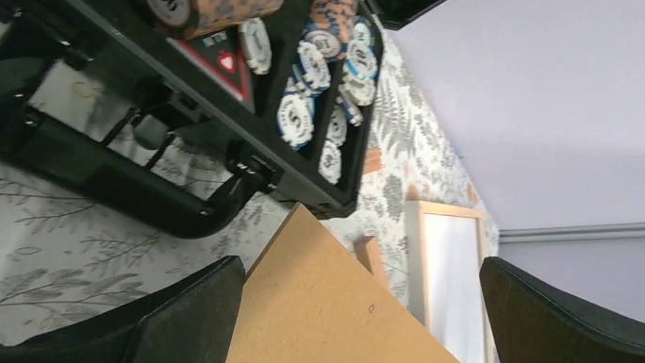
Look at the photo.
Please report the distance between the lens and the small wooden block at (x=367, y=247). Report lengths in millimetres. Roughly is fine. Roughly 429 millimetres
